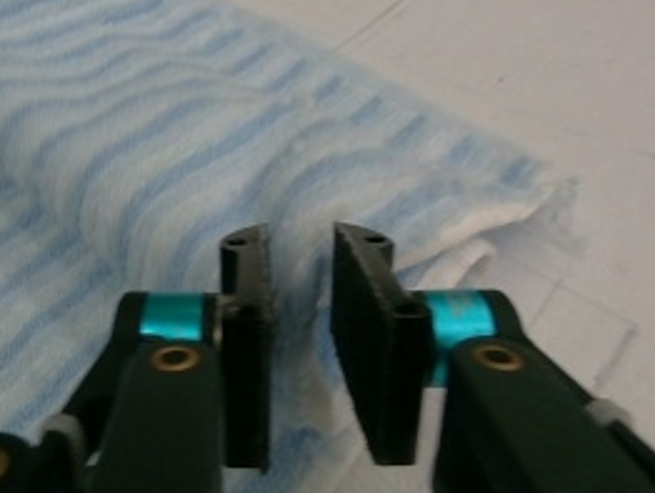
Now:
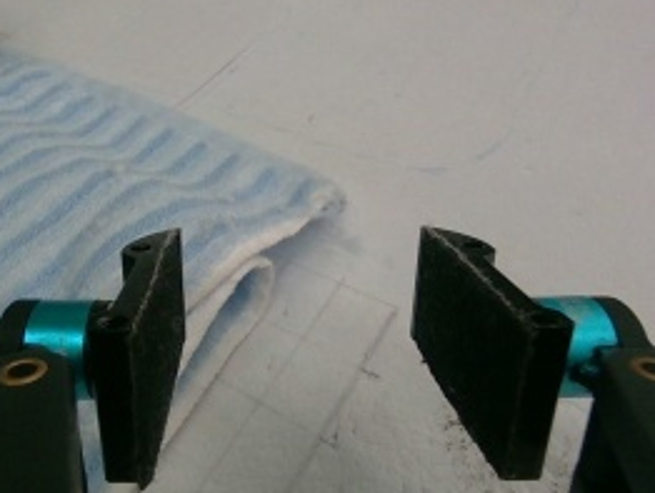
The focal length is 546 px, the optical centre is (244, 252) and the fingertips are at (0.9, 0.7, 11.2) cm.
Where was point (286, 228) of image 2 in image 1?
[516, 210]
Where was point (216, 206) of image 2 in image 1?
[419, 170]
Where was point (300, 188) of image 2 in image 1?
[514, 168]
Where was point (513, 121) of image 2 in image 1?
out of view
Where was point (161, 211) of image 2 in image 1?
[356, 161]
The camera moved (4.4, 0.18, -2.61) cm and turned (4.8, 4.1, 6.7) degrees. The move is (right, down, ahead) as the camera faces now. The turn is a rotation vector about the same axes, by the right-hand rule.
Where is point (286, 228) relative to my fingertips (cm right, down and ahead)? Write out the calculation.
In image 1: (516, 210)
Lens distortion: small
Without the rotation = (516, 210) rotated by (-4.8, -4.1, -6.7) degrees = (464, 228)
Disparity in x = 464 - 286 = 178 px
Pixels from centre = 464 - 244 = 220 px
Depth = (focal length * move right - pixels from centre * move ahead) / disparity = (546 * 4.4 - 220 * (-2.61)) / 178 = (2402.4 - (-574.2)) / 178 = 2976.6 / 178 = 16.7 cm
Right of the camera = (x - centre x) * depth / focal length = (286 - 244) * 16.7 / 546 = 1.3 cm
Down from the camera = (y - centre y) * depth / focal length = (228 - 252) * 16.7 / 546 = -0.7 cm
From the fingertips = (right, down, depth) - fingertips = (1.3, -0.7, 16.7) - (0.9, 0.7, 11.2) = (0.4, -1.4, 5.5) cm
Would closing now pinch that exact spot? no
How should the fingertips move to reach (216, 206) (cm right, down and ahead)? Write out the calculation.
In image 1: (419, 170)
Lens distortion: small
Without the rotation = (419, 170) rotated by (-4.8, -4.1, -6.7) degrees = (368, 200)
Disparity in x = 368 - 216 = 152 px
Pixels from centre = 368 - 244 = 124 px
Depth = (focal length * move right - pixels from centre * move ahead) / disparity = (546 * 4.4 - 124 * (-2.61)) / 152 = (2402.4 - (-323.64)) / 152 = 2726.04 / 152 = 17.9 cm
Right of the camera = (x - centre x) * depth / focal length = (216 - 244) * 17.9 / 546 = -0.9 cm
Down from the camera = (y - centre y) * depth / focal length = (206 - 252) * 17.9 / 546 = -1.5 cm
From the fingertips = (right, down, depth) - fingertips = (-0.9, -1.5, 17.9) - (0.9, 0.7, 11.2) = (-1.8, -2.2, 6.7) cm
Would closing now pinch that exact spot? no
